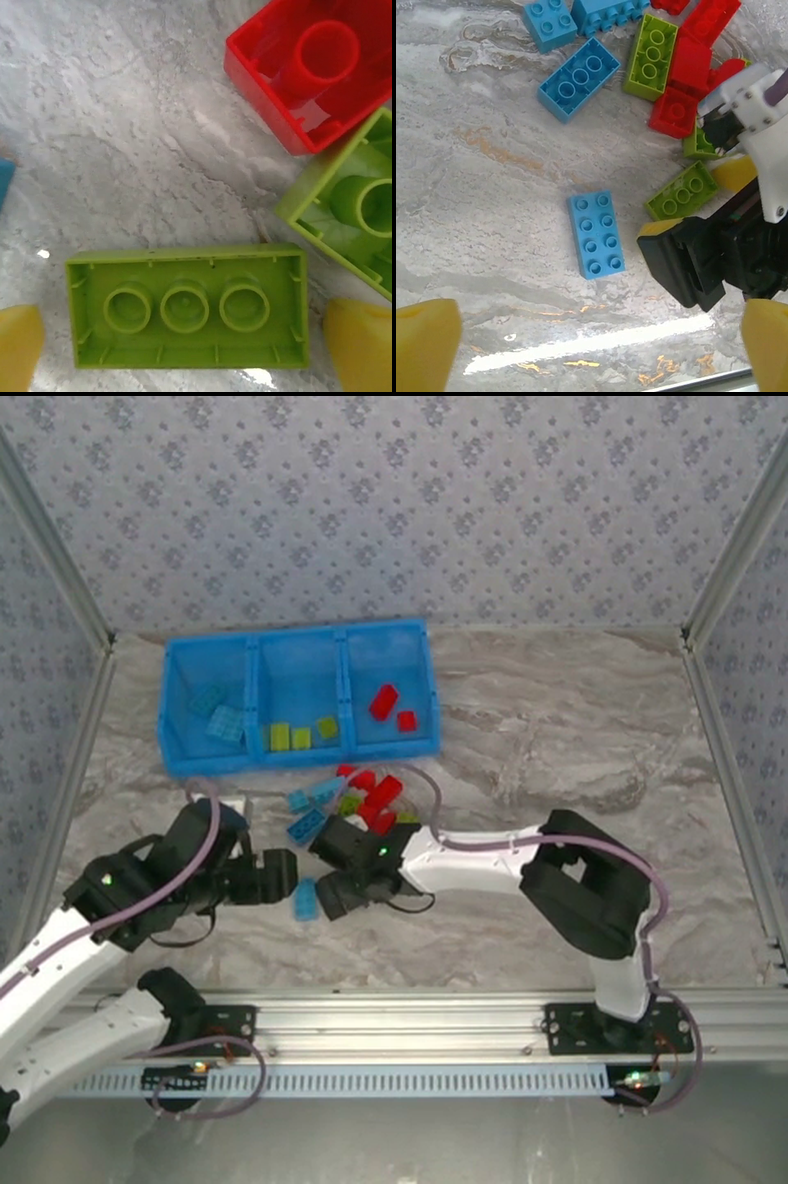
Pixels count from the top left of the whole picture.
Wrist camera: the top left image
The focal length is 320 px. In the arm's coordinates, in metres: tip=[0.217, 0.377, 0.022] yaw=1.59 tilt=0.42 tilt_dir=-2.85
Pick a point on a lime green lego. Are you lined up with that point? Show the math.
Lime green lego: pixel (186, 306)
Where the gripper would land: (182, 317)
Gap right in the picture ≈ 0.002 m
Gap up in the picture ≈ 0.004 m
Picture right, in the arm's axes = (cos(yaw), sin(yaw)) = (cos(1.59), sin(1.59)) = (-0.019, 1.000)
Picture up, in the arm's axes = (-sin(yaw), cos(yaw)) = (-1.000, -0.019)
Move = gap right · picture right + gap up · picture up = 0.002 · (-0.019, 1.000) + 0.004 · (-1.000, -0.019) = (-0.004, 0.002) m
Target = tip + move = (0.217, 0.377) + (-0.004, 0.002) = (0.213, 0.379) m
Distance to move = √((-0.004)² + 0.002²) = 0.004 m
Lined up (within 0.02 m)? 0.004 < 0.02, so yes
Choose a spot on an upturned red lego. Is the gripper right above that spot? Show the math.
Upturned red lego: pixel (329, 69)
Where the gripper would land: (182, 317)
Gap right in the picture ≈ 0.036 m
Gap up in the picture ≈ 0.064 m
Picture right, in the arm's axes = (cos(yaw), sin(yaw)) = (cos(1.59), sin(1.59)) = (-0.019, 1.000)
Picture up, in the arm's axes = (-sin(yaw), cos(yaw)) = (-1.000, -0.019)
Move = gap right · picture right + gap up · picture up = 0.036 · (-0.019, 1.000) + 0.064 · (-1.000, -0.019) = (-0.065, 0.035) m
Target = tip + move = (0.217, 0.377) + (-0.065, 0.035) = (0.152, 0.412) m
Distance to move = √((-0.065)² + 0.035²) = 0.074 m
Lined up (within 0.02 m)? 0.074 ≥ 0.02, so no
